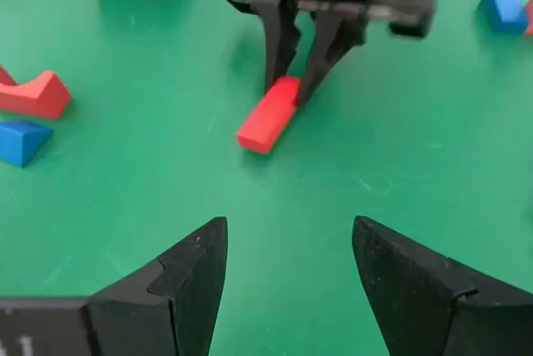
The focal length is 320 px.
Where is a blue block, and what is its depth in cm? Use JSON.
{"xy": [18, 140], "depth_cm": 24.8}
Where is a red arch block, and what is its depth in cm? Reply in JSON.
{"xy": [20, 88], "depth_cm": 25.4}
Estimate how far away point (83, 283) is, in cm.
21.7
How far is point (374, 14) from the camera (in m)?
0.235
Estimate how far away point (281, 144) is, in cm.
27.1
